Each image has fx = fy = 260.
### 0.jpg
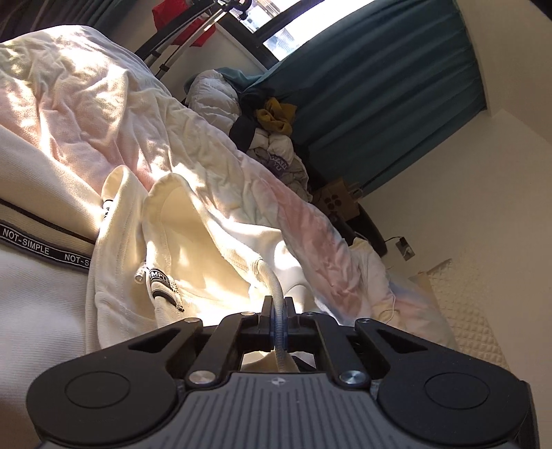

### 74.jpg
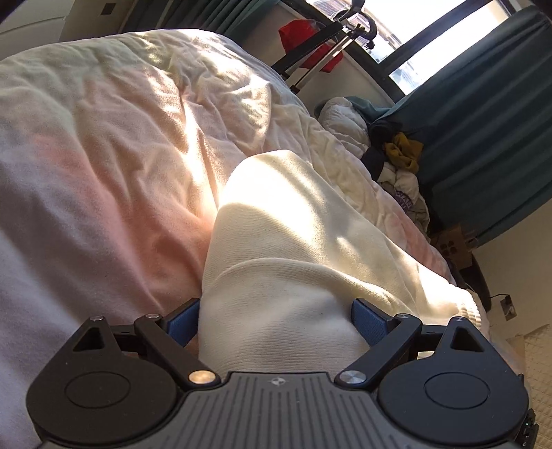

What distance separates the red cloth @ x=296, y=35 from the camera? Roughly 3.2 feet.
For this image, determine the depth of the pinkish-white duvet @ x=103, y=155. Roughly 0.5 feet.
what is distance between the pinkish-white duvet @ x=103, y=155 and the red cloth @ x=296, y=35 Roughly 4.2 feet.
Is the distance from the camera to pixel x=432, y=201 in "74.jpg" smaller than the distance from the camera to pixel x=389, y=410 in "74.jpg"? No.
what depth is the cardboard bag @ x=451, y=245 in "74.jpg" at Roughly 4.8 feet.
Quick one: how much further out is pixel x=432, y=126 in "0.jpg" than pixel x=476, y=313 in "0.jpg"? Roughly 1.9 feet.
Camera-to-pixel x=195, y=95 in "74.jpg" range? Roughly 0.9 feet.
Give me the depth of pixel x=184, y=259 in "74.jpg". Roughly 0.6 feet.
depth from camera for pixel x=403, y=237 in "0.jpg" Roughly 5.7 feet.
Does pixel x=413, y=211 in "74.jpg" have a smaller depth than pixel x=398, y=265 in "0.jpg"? Yes.
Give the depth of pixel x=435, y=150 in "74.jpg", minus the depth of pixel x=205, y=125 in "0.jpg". 2.7 feet.
